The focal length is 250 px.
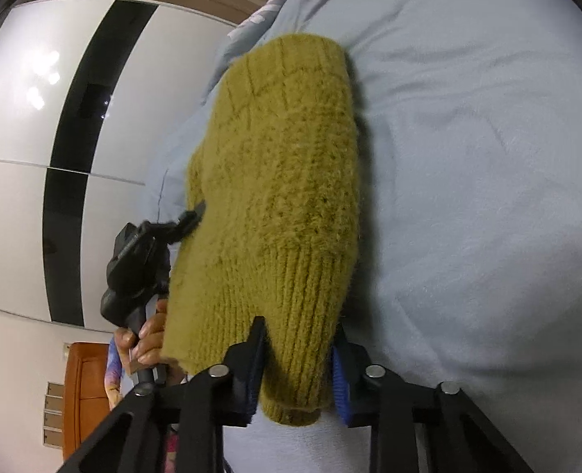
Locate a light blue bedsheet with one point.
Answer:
[494, 173]

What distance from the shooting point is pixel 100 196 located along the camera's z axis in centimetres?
97.2

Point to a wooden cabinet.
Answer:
(84, 394)

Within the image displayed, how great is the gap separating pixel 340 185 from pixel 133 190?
4.117 feet

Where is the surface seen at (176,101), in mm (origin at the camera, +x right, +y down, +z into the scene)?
(-553, -672, 1010)

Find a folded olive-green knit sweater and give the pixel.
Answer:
[285, 181]

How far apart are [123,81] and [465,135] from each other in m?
1.353

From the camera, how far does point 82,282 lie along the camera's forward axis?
1.024 metres

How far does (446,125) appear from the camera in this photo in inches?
4.08

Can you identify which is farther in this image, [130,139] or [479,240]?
[130,139]

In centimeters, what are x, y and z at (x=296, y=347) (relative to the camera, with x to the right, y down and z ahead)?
(0.2, 4.9, 10.5)

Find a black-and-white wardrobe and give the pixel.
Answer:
(43, 132)

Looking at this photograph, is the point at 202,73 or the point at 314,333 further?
the point at 202,73

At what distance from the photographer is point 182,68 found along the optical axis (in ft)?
3.121

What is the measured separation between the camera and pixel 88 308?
1051 millimetres

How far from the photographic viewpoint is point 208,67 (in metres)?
1.009

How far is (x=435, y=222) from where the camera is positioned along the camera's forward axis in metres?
0.103

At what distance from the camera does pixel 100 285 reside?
3.561 feet

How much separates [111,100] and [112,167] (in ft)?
1.132

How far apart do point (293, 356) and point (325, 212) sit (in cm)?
6.8
